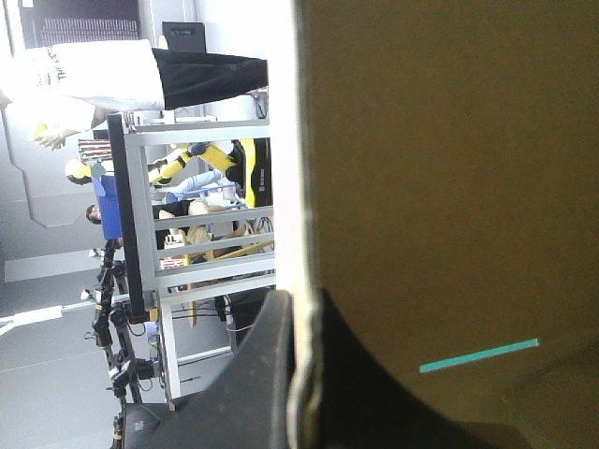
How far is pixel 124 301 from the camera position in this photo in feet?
6.293

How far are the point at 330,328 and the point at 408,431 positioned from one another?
0.034 meters

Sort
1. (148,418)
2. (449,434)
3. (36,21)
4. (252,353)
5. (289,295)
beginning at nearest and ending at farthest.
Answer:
(449,434) → (252,353) → (289,295) → (148,418) → (36,21)

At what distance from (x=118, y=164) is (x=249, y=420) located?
61.03 inches

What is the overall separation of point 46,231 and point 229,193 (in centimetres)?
200.1

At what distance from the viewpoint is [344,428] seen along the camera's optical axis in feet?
0.203

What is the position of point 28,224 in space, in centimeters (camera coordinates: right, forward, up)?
(-249.8, 437.4, -22.1)

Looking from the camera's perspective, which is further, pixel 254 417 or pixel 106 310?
pixel 106 310

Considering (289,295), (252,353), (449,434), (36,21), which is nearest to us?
(449,434)

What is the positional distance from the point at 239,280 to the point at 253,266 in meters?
0.140

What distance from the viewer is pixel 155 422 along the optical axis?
1.478 meters

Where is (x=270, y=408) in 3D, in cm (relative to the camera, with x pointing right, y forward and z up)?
(-0.4, 6.8, -3.0)

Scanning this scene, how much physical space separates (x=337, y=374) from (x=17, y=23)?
16.091ft

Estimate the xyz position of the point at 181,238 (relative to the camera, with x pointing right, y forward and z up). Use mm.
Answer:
(-825, 3335, -271)

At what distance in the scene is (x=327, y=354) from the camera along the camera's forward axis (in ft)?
0.277

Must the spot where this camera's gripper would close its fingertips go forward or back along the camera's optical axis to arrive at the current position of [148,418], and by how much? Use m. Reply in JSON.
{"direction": "forward", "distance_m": 1.383}

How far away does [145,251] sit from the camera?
1575mm

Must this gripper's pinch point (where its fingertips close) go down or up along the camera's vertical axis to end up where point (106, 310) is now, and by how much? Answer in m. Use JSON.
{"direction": "down", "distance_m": 0.409}

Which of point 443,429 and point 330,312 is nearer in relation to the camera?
point 443,429

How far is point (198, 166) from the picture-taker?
3880mm

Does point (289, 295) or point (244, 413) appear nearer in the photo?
point (244, 413)

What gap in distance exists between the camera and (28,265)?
14.342ft

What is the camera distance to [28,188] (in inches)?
169.85

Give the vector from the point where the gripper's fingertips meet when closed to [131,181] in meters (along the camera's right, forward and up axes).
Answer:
(-0.542, 1.409, 0.096)

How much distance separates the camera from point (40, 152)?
431.0 centimetres

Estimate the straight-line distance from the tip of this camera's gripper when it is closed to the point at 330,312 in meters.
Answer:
0.022
